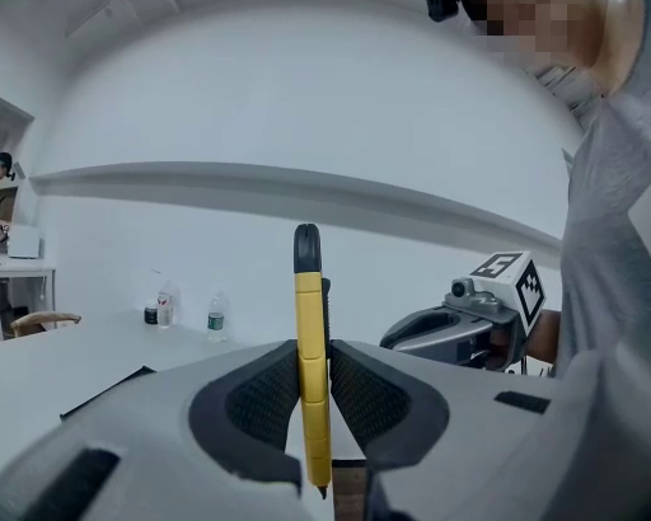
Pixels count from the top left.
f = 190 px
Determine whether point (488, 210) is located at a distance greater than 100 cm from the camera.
no
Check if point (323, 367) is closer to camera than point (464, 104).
yes
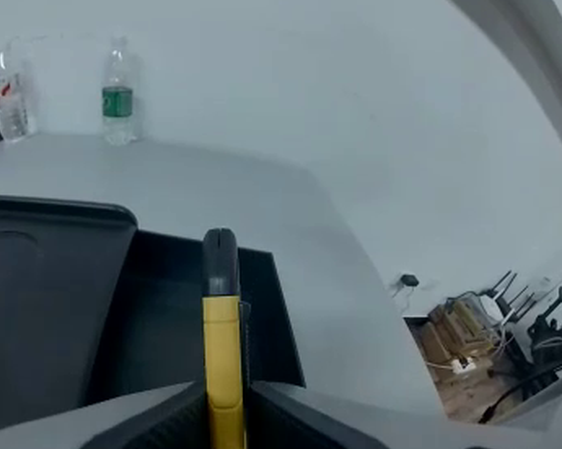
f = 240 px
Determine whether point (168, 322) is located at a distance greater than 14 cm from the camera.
yes
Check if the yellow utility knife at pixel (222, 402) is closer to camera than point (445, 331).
yes
